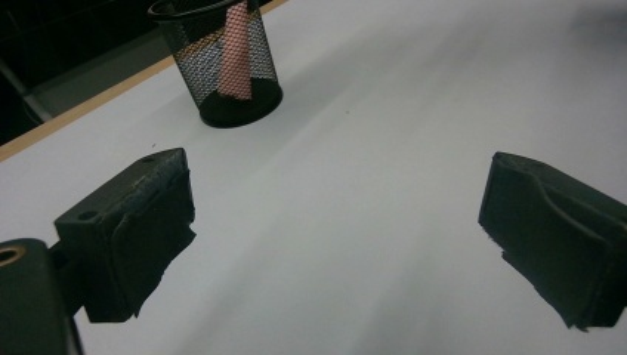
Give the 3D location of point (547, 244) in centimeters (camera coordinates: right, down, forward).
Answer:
(5.1, 1.5, 6.9)

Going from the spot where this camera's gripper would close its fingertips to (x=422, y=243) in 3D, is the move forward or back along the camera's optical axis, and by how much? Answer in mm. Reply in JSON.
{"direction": "forward", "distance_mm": 58}

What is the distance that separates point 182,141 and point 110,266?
0.790 feet

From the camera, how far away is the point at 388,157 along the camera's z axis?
0.736 ft

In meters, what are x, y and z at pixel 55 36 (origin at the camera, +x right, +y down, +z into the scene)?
(-1.148, -0.629, 1.417)

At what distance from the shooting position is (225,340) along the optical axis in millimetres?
149

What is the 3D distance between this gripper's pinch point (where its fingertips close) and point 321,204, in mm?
92

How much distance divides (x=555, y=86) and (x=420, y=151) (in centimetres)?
13.4

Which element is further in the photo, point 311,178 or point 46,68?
point 46,68

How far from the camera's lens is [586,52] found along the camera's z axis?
0.286 m

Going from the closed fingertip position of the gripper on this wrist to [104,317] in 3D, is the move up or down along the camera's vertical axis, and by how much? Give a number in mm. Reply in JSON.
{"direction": "down", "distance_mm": 28}

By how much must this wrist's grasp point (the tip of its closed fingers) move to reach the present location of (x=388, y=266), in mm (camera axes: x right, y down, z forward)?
(28, 43, 51)

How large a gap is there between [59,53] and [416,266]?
1.853 meters

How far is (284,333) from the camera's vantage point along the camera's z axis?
14.7 centimetres

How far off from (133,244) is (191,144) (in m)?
0.226

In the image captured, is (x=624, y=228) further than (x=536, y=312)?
No

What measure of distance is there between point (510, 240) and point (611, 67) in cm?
28.6

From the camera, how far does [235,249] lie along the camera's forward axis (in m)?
0.188

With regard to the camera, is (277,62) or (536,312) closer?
(536,312)

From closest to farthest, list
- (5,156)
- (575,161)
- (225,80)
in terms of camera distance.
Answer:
(575,161) < (225,80) < (5,156)

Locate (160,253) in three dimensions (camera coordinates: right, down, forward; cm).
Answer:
(-3.8, 1.9, 7.9)

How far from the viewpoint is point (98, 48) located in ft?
5.095

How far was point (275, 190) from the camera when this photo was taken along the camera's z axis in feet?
0.721

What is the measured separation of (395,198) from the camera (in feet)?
0.643

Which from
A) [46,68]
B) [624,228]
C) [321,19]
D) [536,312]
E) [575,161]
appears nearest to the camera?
[624,228]

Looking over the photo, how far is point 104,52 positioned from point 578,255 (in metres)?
1.960

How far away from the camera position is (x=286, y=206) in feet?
0.677
